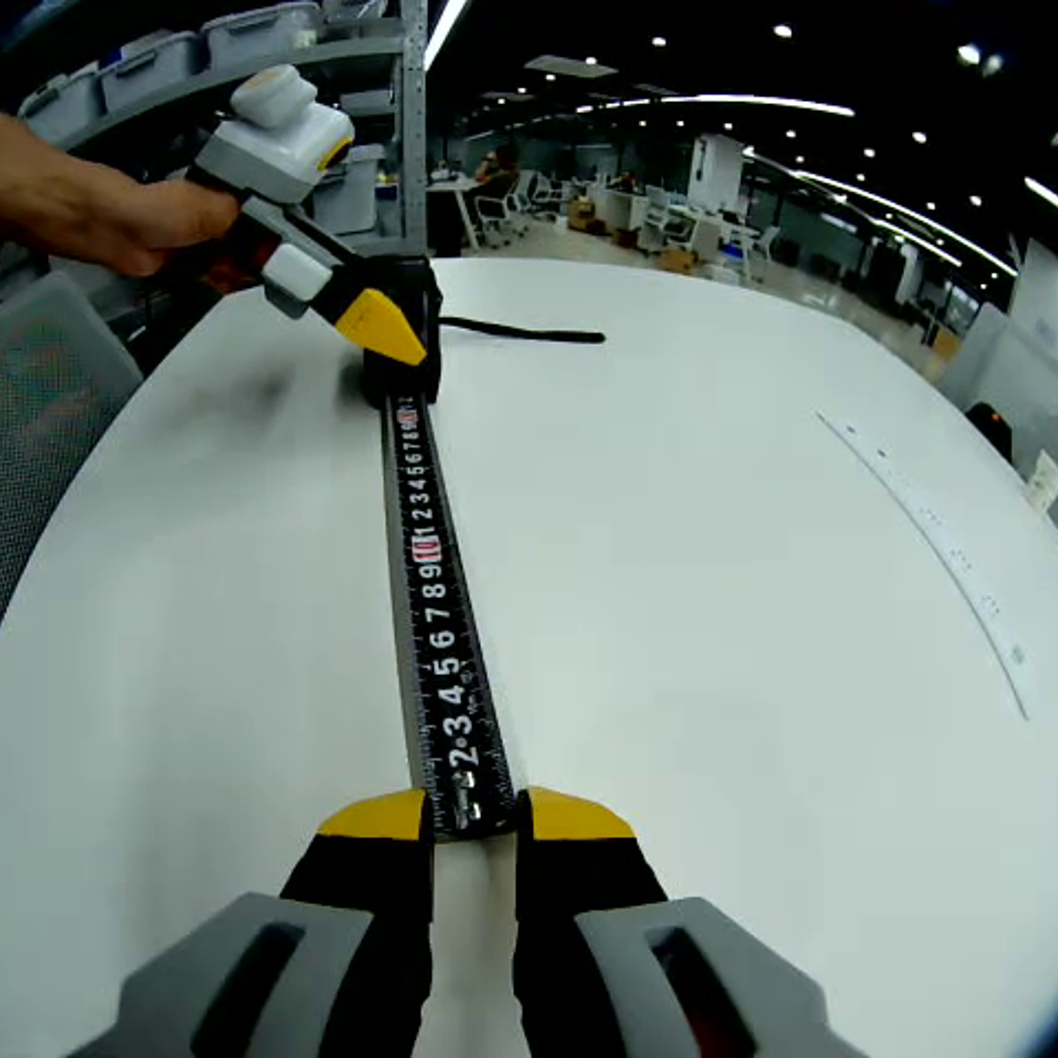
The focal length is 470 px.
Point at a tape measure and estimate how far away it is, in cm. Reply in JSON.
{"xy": [468, 787], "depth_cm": 10.9}
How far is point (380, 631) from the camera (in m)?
0.164
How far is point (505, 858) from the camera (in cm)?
11.2
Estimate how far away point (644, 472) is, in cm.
23.1
